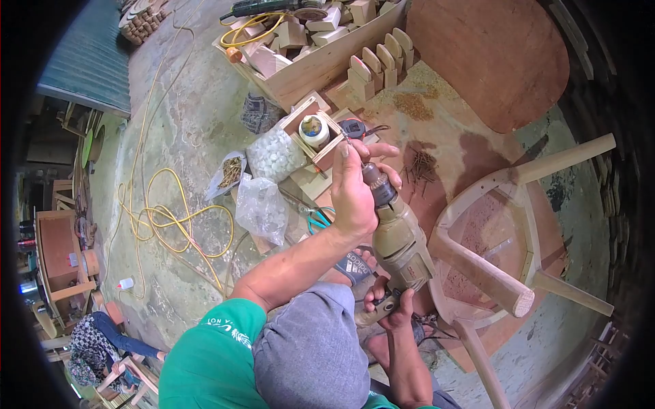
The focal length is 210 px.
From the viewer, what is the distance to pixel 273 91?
1.480 feet

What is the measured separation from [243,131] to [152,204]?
56.9 cm

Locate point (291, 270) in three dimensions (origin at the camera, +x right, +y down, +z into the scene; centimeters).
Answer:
(-6.3, 9.0, 29.9)

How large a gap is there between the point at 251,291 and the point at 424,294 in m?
0.526

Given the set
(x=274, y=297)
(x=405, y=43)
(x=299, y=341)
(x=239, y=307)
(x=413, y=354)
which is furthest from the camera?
(x=405, y=43)

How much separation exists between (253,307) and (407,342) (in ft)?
1.012

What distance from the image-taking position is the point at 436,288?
54.1 cm

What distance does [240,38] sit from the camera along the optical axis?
40.6 centimetres

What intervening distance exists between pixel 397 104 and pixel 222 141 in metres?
0.605

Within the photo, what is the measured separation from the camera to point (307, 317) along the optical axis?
0.208 meters

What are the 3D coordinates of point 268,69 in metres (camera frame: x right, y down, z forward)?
(-0.169, -0.362, 0.431)

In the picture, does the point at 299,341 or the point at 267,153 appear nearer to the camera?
the point at 299,341

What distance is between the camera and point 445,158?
562 mm

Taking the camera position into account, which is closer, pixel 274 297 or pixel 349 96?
pixel 274 297

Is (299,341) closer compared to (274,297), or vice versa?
(299,341)

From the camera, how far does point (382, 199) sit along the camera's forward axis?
27.4 centimetres

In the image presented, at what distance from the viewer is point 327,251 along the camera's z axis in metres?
0.287

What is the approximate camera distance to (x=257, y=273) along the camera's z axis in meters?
0.309

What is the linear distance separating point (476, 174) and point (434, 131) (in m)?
0.198

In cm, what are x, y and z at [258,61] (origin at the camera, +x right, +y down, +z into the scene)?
(-20.1, -39.4, 42.6)

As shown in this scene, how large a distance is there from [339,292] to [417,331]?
1.340 feet

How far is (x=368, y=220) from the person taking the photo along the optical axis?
0.269 meters

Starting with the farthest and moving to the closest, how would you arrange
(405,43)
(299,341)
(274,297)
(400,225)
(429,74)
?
1. (429,74)
2. (405,43)
3. (274,297)
4. (400,225)
5. (299,341)
